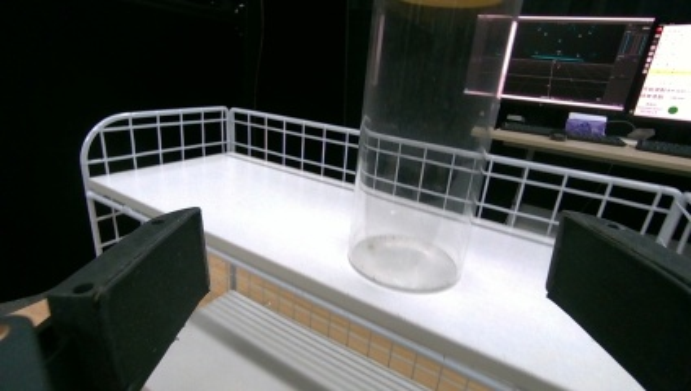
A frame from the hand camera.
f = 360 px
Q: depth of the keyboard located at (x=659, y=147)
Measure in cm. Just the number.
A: 125
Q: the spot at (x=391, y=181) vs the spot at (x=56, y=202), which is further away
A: spot at (x=56, y=202)
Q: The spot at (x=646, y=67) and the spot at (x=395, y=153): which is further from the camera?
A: spot at (x=646, y=67)
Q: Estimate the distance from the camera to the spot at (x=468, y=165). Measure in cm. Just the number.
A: 16
